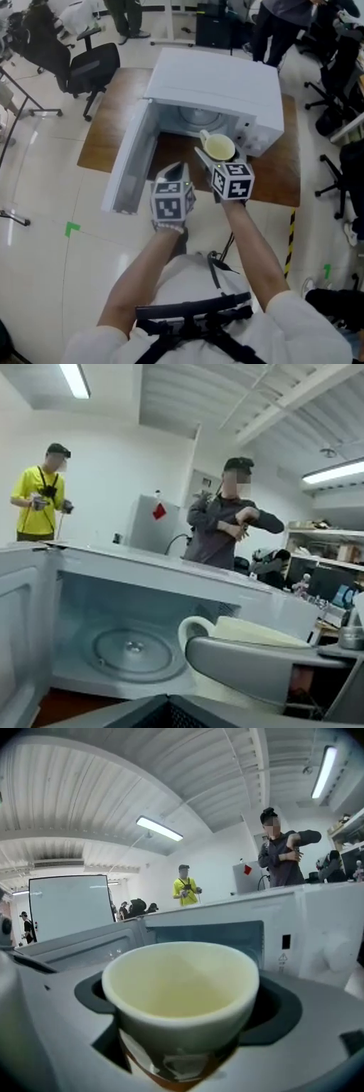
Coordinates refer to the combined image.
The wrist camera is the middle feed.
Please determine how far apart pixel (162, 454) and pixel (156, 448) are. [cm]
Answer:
13.6 centimetres
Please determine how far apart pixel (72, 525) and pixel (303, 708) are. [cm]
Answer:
297.4 centimetres
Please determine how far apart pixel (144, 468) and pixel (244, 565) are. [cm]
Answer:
202.2 centimetres
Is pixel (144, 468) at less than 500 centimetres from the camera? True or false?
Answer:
True
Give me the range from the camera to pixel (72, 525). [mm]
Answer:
2553 millimetres
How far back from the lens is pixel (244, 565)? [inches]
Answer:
111.0 inches
